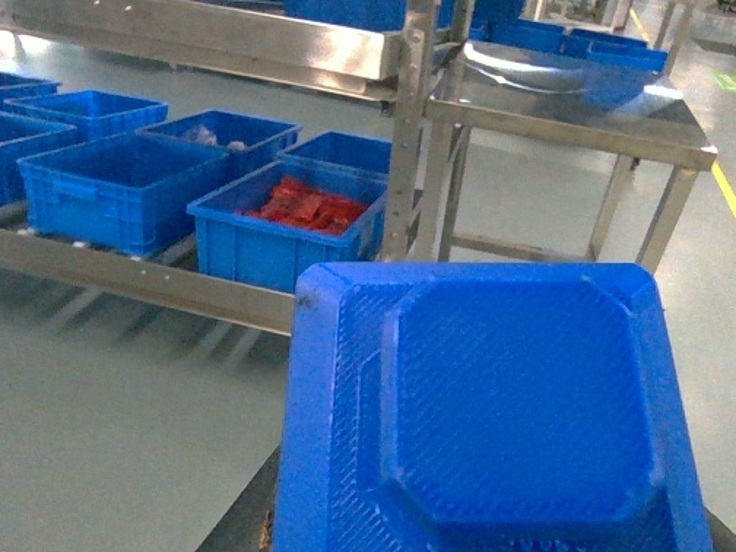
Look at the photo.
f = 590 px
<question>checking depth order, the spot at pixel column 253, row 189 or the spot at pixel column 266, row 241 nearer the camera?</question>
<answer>the spot at pixel column 266, row 241</answer>
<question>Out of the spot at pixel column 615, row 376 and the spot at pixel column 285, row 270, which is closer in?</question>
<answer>the spot at pixel column 615, row 376</answer>
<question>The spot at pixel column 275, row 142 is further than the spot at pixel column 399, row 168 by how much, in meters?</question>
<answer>roughly 0.74 m</answer>
